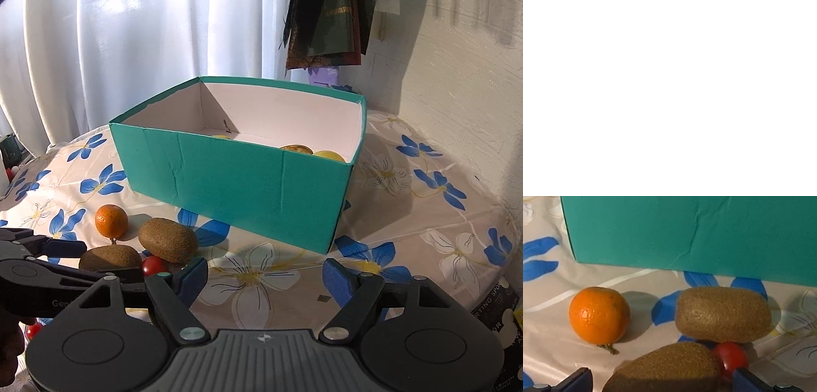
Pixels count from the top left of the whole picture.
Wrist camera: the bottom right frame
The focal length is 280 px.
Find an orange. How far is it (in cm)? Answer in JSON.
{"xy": [600, 314], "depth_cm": 17.2}
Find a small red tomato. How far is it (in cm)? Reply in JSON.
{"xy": [731, 356], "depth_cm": 17.0}
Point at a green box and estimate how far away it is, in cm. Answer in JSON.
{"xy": [716, 222], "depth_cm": 19.8}
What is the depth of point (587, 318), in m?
0.171
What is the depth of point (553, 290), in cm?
22.5
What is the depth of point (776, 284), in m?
0.238
